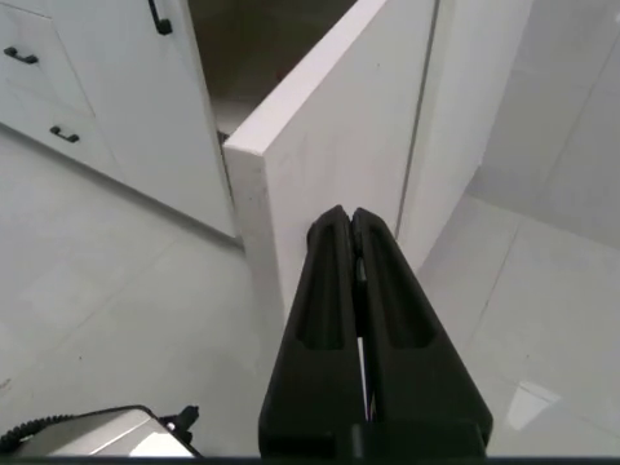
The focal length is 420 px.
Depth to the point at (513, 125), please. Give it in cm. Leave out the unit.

104.8

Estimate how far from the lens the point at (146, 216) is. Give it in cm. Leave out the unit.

121.4

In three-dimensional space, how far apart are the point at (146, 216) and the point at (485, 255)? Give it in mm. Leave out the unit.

932

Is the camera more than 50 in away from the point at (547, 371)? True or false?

false

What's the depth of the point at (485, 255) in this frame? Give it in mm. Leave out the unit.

1059

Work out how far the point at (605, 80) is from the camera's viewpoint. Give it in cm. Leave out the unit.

88.4

